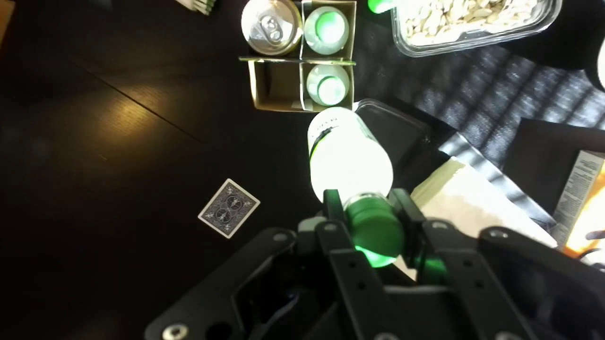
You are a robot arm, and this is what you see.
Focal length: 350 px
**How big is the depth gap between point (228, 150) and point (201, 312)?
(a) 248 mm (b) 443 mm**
b

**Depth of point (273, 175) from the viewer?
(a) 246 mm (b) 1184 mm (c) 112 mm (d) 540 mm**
d

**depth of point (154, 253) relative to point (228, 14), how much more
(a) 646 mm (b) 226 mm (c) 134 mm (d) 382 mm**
c

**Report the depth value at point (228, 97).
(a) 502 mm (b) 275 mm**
a

